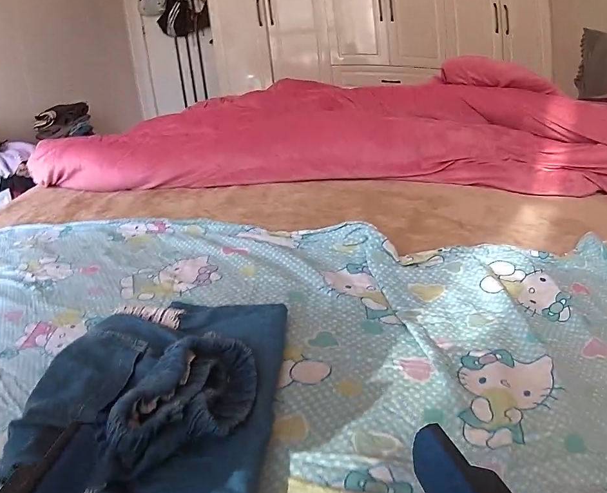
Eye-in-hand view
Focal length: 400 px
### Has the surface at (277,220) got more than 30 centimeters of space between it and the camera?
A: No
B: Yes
B

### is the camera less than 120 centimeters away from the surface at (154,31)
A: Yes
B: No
B

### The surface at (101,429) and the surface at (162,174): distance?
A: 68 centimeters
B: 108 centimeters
A

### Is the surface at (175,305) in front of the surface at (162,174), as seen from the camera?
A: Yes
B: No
A

